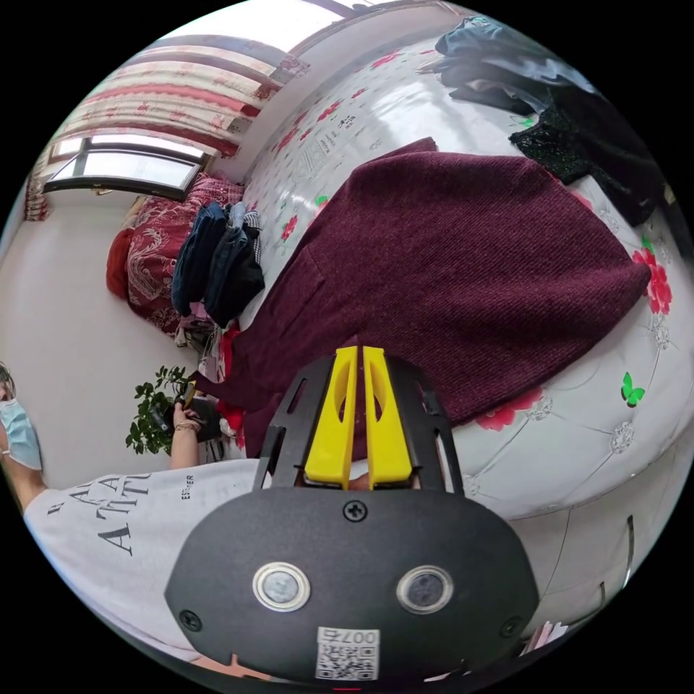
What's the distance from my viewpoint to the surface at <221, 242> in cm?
~54.9 cm
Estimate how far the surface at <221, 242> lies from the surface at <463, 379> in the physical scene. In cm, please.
~75.9 cm
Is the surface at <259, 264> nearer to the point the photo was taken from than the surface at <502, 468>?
No
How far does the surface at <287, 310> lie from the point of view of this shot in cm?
~46.7 cm
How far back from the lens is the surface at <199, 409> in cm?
~74.1 cm
